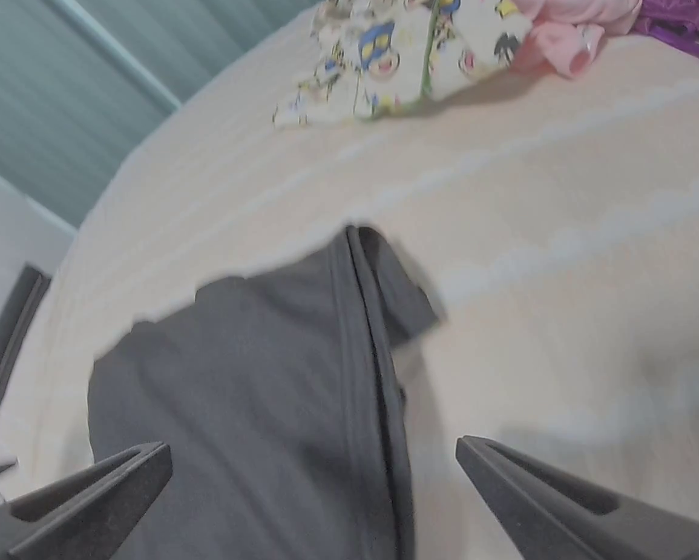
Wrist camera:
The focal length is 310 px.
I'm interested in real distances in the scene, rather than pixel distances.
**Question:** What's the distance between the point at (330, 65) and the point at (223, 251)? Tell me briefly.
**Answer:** Roughly 0.250 m in a straight line.

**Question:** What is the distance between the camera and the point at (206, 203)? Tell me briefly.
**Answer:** About 0.368 m from the camera.

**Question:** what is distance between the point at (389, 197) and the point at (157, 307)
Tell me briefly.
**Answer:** That's roughly 0.266 m.

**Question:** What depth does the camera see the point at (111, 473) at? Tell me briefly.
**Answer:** Maybe 0.057 m.

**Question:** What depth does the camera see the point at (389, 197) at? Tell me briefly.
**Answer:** The camera is 0.210 m from the point at (389, 197).

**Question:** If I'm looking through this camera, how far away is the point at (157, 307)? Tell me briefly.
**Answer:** It's 0.301 m away.

